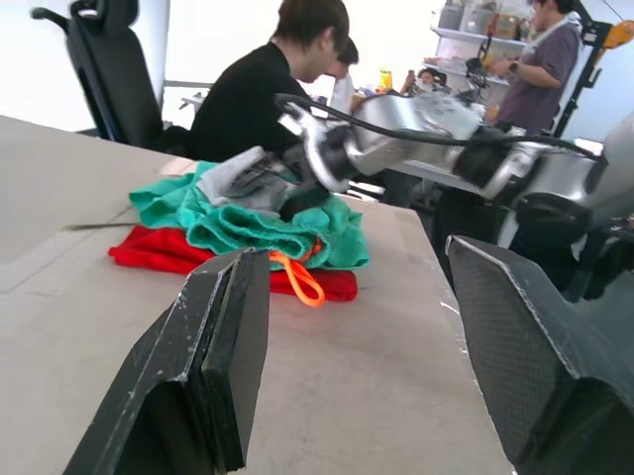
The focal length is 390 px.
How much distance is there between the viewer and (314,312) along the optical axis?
1.102 ft

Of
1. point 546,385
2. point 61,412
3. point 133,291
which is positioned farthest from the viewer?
point 133,291

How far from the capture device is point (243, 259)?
0.080m

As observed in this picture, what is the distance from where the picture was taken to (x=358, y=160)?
364 millimetres

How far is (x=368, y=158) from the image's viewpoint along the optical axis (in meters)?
0.361

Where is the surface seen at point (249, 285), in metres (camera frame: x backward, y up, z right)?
(-0.073, -0.009, -0.013)

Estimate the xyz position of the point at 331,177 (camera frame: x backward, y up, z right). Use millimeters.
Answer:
(-384, 57, 13)

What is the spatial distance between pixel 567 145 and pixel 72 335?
410 mm

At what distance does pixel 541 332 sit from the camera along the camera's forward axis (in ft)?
0.198

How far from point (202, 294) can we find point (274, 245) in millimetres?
278

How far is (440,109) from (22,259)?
1.259 ft

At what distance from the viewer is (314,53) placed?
42.73 inches

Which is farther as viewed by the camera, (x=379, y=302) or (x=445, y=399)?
(x=379, y=302)

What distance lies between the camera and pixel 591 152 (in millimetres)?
324

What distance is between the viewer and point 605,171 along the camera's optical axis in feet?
1.010

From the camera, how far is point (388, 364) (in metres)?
0.295

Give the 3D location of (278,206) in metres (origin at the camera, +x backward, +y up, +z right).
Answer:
(-0.407, 0.031, -0.040)

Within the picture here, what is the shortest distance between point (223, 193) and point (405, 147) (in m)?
0.184

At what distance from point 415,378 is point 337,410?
0.071 m

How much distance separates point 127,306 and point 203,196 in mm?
149

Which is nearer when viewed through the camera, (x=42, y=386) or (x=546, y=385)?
(x=546, y=385)

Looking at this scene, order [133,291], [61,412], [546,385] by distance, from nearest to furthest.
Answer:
[546,385] → [61,412] → [133,291]

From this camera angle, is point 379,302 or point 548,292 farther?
point 379,302
